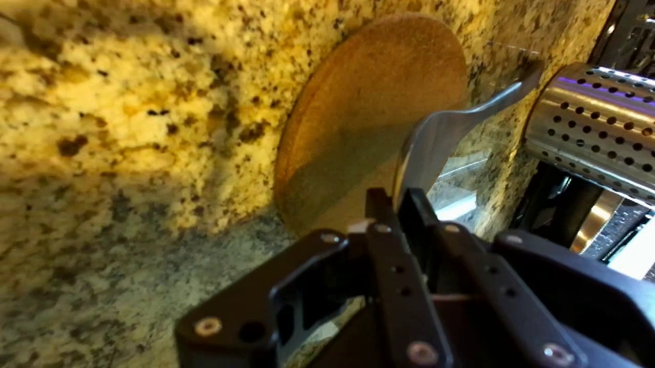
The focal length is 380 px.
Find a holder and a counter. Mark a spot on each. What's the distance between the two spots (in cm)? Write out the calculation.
Holder: at (593, 123), depth ≈ 37.7 cm
Counter: at (153, 128), depth ≈ 16.0 cm
Difference across the image ≈ 34.2 cm
Depth difference = 37.7 - 16.0 = 21.7 cm
Distance = √(difference across the image² + depth difference²) = √(34.2² + 21.7²) = 40.5 cm
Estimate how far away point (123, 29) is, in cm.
13.6
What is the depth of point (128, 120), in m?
0.152
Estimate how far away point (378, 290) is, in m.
0.090
